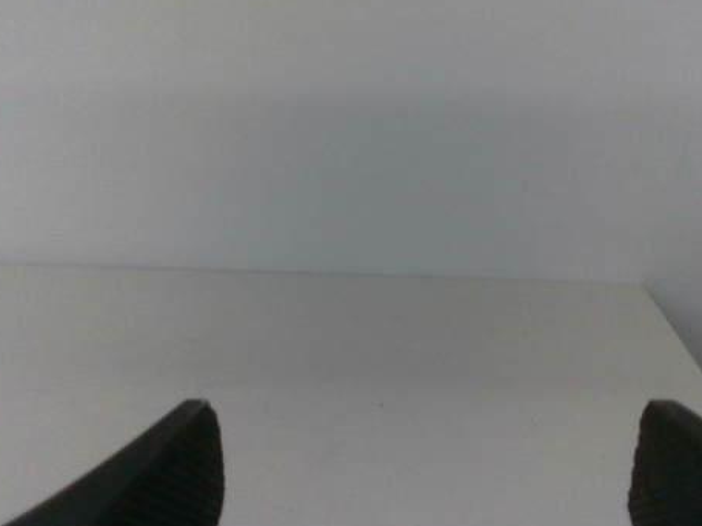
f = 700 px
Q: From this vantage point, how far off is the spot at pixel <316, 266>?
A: around 68.8 cm
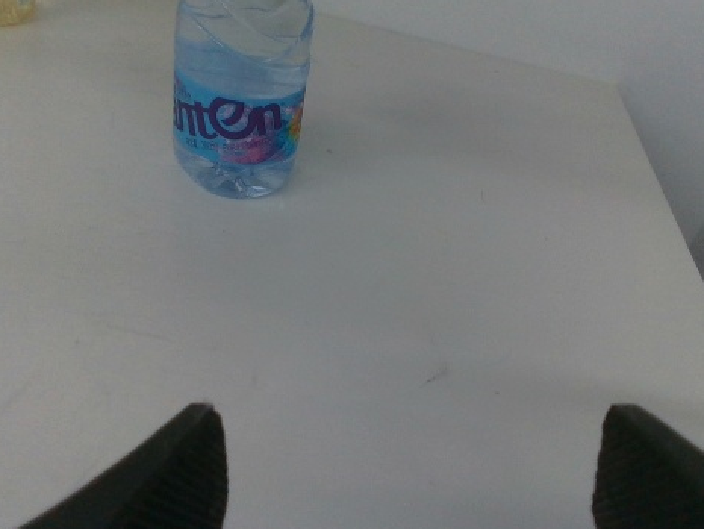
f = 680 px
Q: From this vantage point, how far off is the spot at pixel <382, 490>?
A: around 25.8 cm
